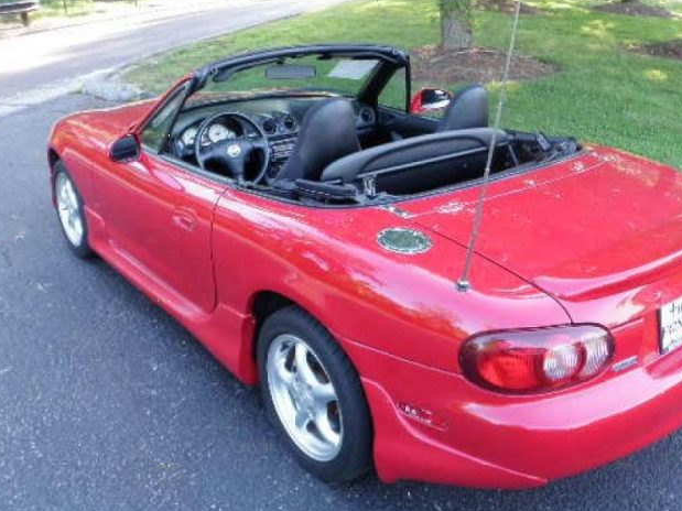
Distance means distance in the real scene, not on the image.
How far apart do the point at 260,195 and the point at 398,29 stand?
12742mm

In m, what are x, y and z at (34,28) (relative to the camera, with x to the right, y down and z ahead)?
(-8.29, -6.17, 19.48)

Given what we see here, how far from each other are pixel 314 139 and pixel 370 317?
1020 mm

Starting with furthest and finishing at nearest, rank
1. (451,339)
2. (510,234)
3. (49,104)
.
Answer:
(49,104), (510,234), (451,339)

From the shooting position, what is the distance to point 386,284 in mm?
2210

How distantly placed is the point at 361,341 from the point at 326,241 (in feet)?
1.27

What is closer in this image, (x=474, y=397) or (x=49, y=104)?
(x=474, y=397)

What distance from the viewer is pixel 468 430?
206 cm

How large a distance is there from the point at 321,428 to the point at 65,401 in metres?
1.29

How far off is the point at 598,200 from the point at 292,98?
216 cm

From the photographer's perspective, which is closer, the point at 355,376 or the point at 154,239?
the point at 355,376

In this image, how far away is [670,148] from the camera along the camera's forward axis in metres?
6.34

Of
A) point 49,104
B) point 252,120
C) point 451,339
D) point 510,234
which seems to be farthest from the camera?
point 49,104

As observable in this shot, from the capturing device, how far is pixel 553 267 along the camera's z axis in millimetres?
2185

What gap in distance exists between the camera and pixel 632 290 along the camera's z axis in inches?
83.6

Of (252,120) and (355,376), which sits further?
(252,120)

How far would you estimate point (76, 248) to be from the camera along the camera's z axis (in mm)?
4679

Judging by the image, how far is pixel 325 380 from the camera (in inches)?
103

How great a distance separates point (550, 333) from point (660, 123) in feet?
20.1

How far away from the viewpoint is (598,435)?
2023mm

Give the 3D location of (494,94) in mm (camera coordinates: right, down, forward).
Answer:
(1879, -1980, 8531)

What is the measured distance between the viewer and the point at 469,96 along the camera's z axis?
3.39m

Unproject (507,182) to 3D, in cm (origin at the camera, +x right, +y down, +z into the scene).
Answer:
(69, -30, 288)
